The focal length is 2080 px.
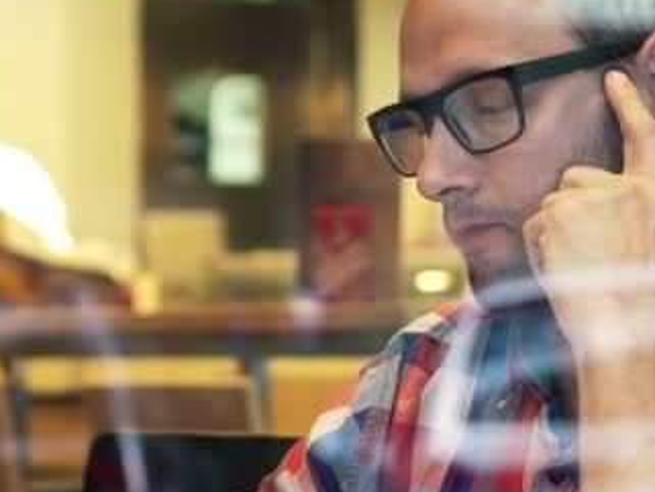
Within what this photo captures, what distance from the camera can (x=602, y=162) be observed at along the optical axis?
3.78ft

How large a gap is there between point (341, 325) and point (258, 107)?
2.40 m

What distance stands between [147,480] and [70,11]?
18.9 feet

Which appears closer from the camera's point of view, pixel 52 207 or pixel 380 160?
pixel 380 160

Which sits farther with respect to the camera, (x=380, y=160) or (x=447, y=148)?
(x=380, y=160)

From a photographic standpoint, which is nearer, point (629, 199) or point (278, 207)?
point (629, 199)

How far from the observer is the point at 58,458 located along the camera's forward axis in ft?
8.48

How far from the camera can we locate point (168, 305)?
175 inches

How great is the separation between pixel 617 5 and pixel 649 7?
0.12 ft

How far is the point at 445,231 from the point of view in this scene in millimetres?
1249

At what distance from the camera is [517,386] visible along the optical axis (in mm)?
1298

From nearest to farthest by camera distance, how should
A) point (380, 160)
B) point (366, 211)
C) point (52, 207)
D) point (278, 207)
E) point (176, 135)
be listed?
point (380, 160) → point (366, 211) → point (278, 207) → point (52, 207) → point (176, 135)

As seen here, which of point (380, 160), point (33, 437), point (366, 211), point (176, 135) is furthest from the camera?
point (176, 135)

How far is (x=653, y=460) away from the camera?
42.1 inches

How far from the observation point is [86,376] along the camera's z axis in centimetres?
309

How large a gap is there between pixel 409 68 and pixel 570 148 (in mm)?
113

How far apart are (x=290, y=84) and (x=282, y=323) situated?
4.51 feet

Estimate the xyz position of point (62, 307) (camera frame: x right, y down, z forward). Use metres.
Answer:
(-0.55, 0.13, 4.36)

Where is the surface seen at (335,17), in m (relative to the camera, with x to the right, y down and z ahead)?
(0.02, -0.52, 4.72)

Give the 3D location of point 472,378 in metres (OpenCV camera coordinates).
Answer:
(0.09, 0.09, 1.35)

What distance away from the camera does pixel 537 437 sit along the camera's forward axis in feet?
4.16

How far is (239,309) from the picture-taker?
13.9 feet

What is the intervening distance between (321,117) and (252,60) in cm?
219
